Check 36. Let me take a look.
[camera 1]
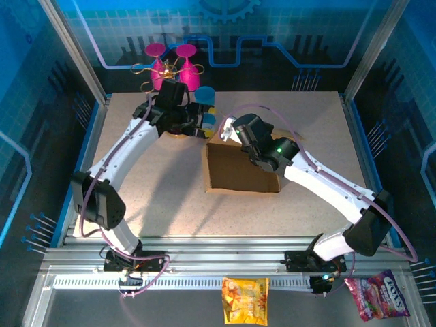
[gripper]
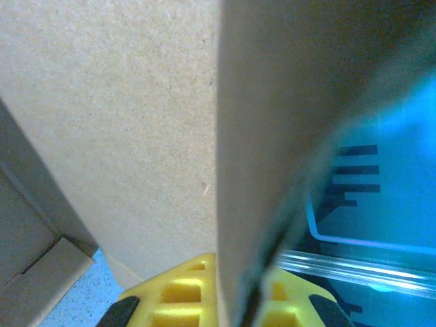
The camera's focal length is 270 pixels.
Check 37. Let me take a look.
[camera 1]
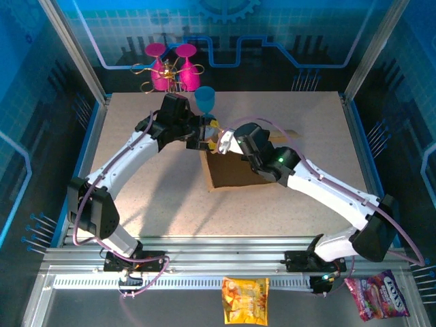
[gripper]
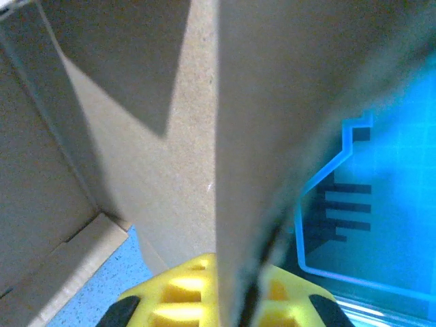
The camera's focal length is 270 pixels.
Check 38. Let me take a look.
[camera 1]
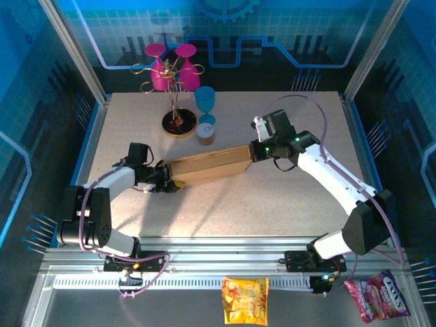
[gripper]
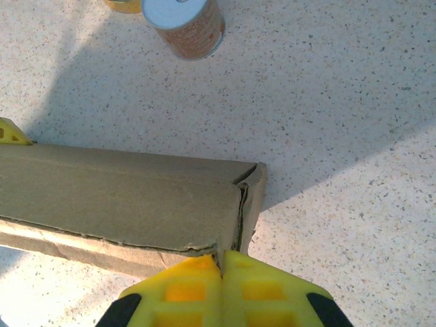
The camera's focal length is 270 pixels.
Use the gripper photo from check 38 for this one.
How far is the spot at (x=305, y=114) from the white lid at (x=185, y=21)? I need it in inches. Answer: About 5.9 inches.
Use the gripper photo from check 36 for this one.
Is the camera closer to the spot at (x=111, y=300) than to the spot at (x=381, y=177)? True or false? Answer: True.
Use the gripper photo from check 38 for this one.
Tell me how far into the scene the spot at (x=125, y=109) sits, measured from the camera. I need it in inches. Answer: About 13.1 inches.
